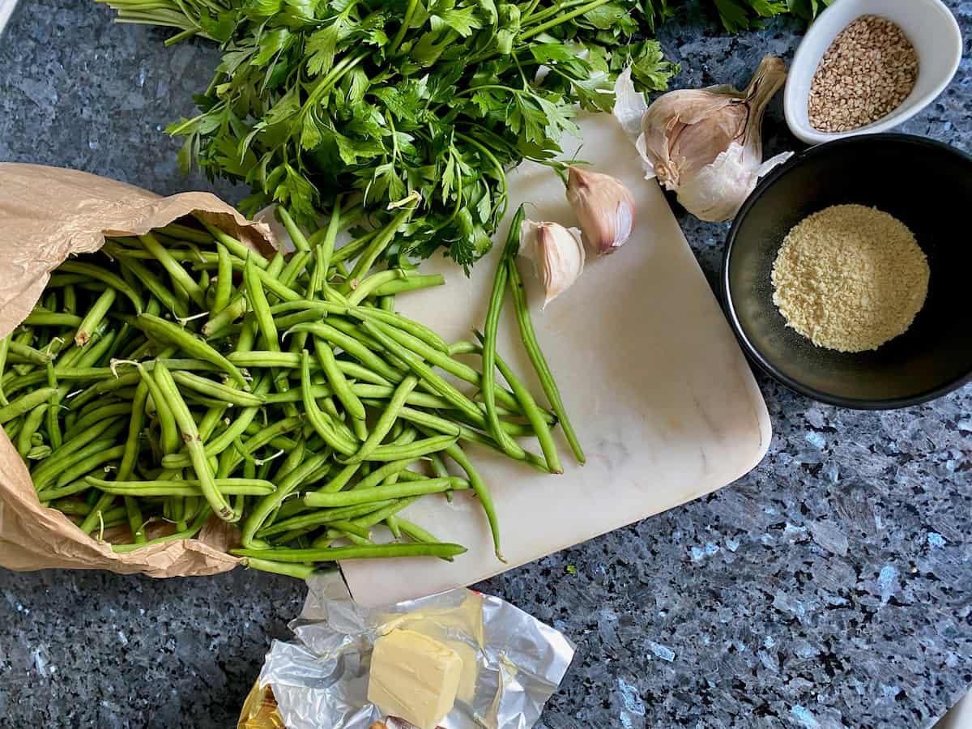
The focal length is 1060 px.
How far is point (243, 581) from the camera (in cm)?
51.4
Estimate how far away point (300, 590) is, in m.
0.510
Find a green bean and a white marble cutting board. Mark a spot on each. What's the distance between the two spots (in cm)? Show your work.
Green bean: at (492, 335), depth ≈ 47.0 cm
White marble cutting board: at (606, 379), depth ≈ 48.0 cm
Gap in the image plane ≈ 5.5 cm
Depth gap = 48.0 - 47.0 = 1.0 cm
Straight-line distance = √(gap in the image plane² + depth gap²) = √(5.5² + 1.0²) = 5.6 cm
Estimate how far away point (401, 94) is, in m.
0.428
